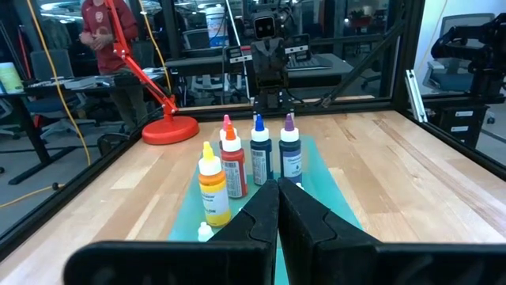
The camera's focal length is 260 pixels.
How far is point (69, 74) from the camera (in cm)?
200.3
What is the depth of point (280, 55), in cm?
54.8
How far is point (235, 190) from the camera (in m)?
0.405
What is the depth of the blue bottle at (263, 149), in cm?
44.2
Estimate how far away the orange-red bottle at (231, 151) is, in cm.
41.0
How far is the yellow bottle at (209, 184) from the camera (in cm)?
34.0
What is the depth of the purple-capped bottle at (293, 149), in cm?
40.2
